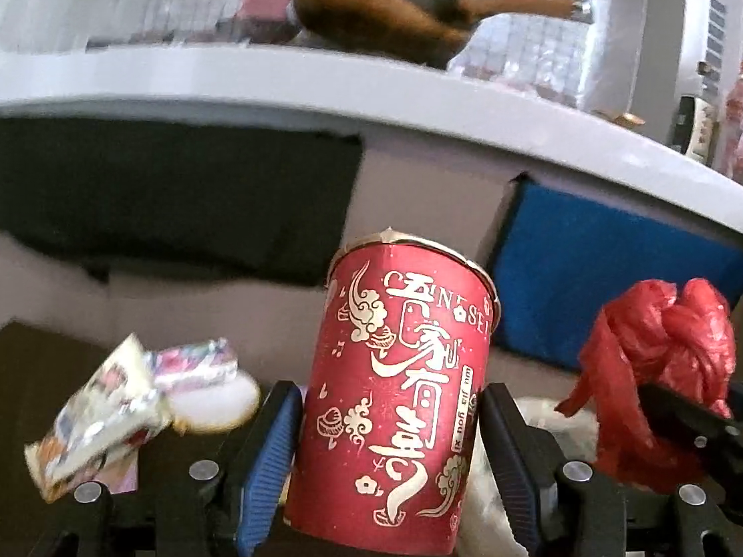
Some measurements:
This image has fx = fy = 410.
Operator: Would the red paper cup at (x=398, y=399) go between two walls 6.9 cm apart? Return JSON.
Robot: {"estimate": true}
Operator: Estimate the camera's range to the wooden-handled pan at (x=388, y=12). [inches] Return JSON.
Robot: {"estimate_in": 17.9}
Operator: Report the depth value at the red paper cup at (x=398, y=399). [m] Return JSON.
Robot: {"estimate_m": 0.096}
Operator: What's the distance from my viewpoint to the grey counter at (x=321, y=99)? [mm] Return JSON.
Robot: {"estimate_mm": 330}
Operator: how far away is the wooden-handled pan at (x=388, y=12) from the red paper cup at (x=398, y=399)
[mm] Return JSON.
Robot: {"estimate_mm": 525}
